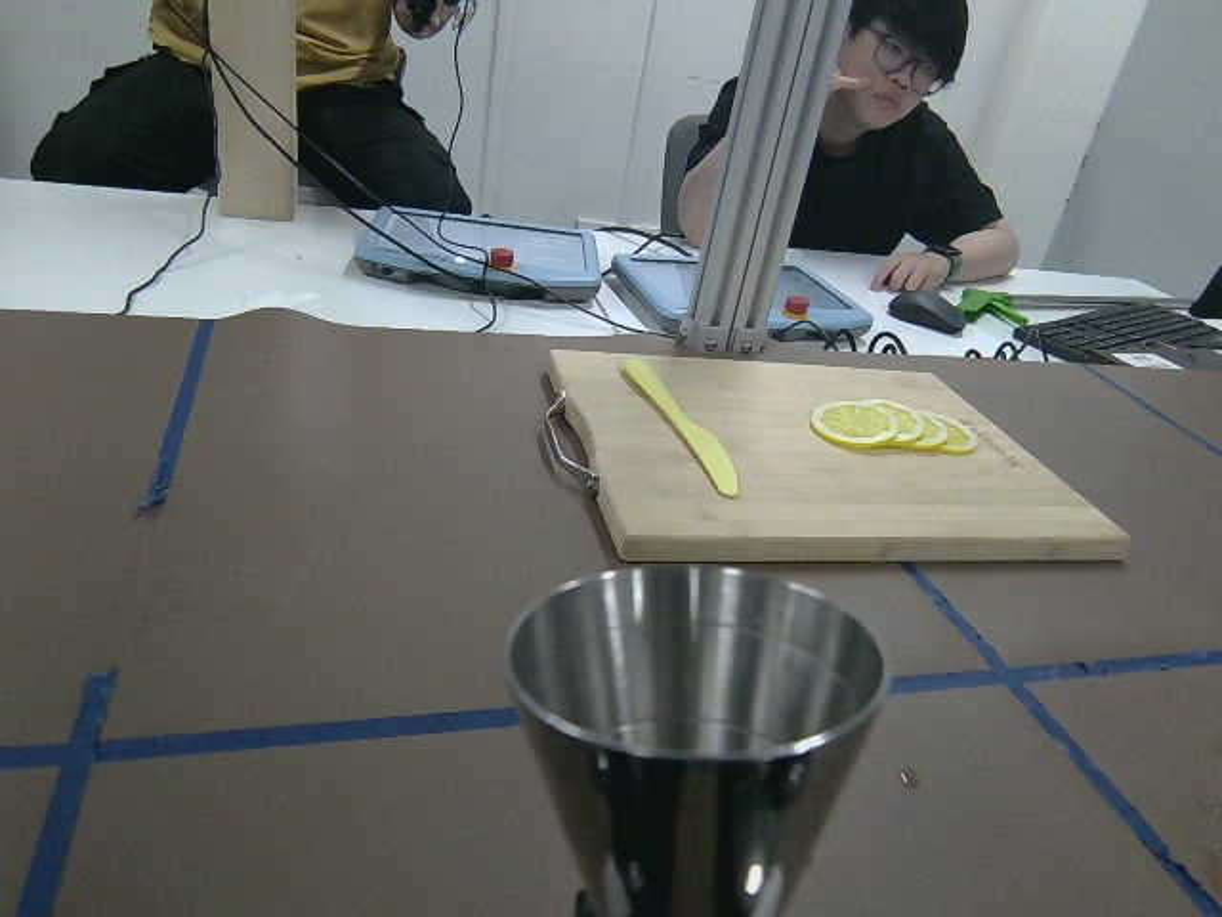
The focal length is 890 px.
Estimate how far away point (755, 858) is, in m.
0.111
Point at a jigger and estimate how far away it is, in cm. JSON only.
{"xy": [697, 702], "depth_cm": 14.5}
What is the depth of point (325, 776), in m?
0.323
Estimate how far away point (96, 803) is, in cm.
29.9
